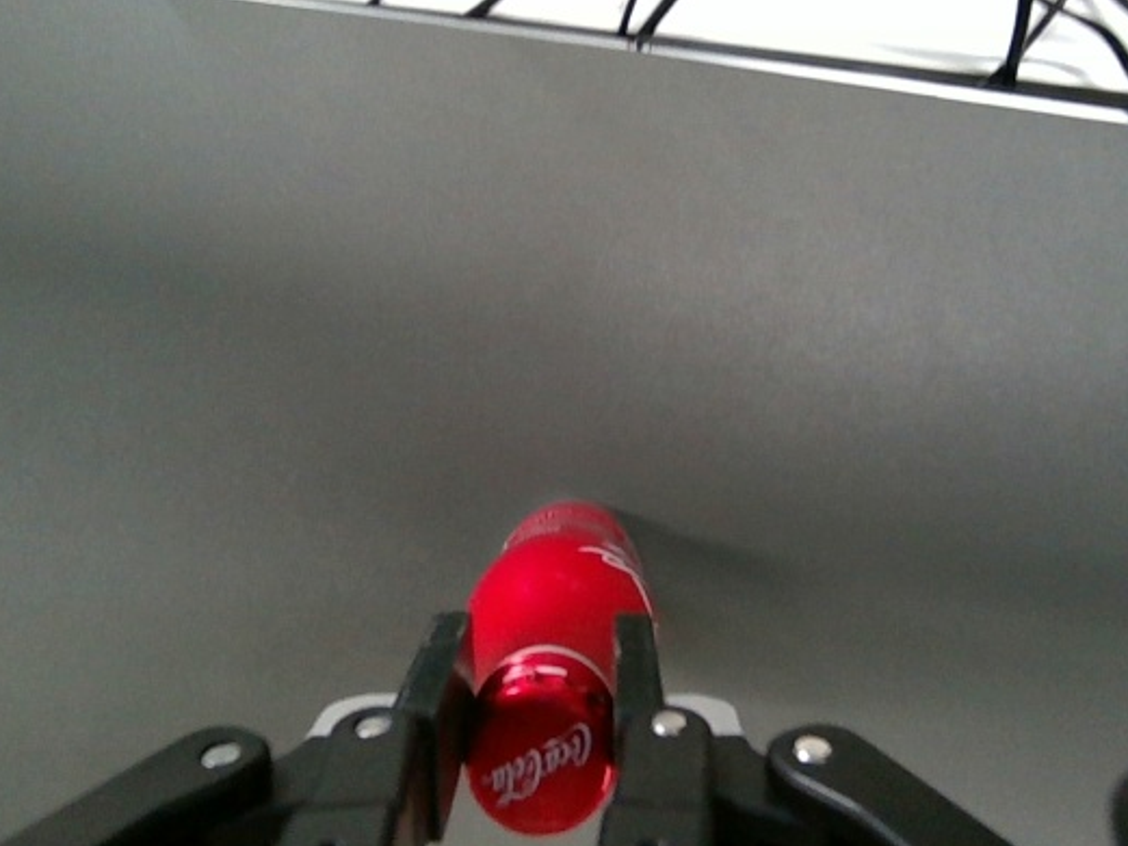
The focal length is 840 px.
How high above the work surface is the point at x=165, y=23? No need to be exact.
About 0cm
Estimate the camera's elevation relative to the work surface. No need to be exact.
About 33cm
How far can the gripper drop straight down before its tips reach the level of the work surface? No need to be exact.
About 17cm
